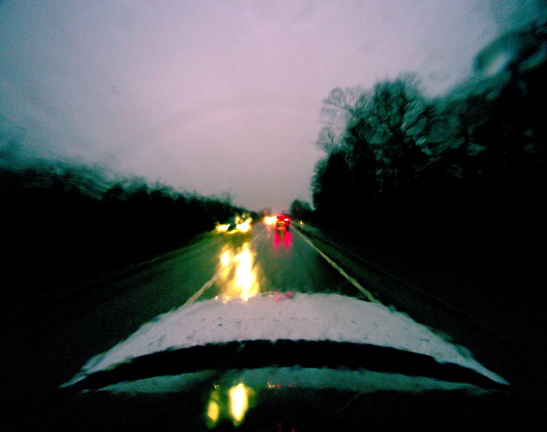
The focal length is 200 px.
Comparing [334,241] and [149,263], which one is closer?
[149,263]

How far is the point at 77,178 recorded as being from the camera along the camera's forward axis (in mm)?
18885

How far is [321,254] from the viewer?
26.0 feet

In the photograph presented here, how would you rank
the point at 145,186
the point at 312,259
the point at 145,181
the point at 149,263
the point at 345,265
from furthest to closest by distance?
the point at 145,181, the point at 145,186, the point at 149,263, the point at 312,259, the point at 345,265

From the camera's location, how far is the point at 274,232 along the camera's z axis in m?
21.7

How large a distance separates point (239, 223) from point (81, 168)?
17.4m

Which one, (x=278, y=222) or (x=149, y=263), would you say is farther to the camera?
(x=278, y=222)

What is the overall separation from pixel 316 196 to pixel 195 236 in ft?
63.6

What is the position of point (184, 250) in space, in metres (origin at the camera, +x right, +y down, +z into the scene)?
(-4.80, 1.80, 10.59)

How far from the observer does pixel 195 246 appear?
12.3 meters

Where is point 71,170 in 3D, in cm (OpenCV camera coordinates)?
(-2218, -468, 2201)

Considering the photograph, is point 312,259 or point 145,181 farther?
point 145,181

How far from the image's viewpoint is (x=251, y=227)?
16049 mm

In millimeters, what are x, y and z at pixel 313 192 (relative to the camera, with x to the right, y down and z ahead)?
(5807, -3470, 32671)

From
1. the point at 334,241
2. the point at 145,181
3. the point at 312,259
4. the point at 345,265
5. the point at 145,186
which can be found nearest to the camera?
the point at 345,265

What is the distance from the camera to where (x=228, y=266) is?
6.34 meters

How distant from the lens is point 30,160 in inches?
651

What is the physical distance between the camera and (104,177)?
2352cm

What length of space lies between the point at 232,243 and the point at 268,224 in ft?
22.2

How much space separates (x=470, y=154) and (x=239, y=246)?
627 inches

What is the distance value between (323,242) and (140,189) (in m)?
26.0

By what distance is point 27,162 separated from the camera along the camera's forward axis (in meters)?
16.4

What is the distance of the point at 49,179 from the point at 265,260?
9.84 meters
